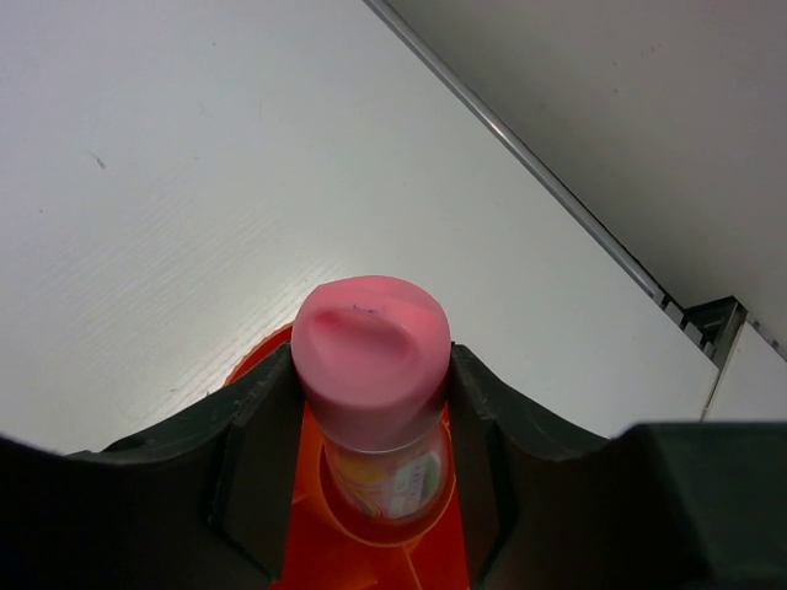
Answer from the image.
* **the pink-capped grey tube at (369, 350) lateral offset:** left: 0.1 centimeters
* **depth to the pink-capped grey tube at (369, 350):** 12.9 centimeters
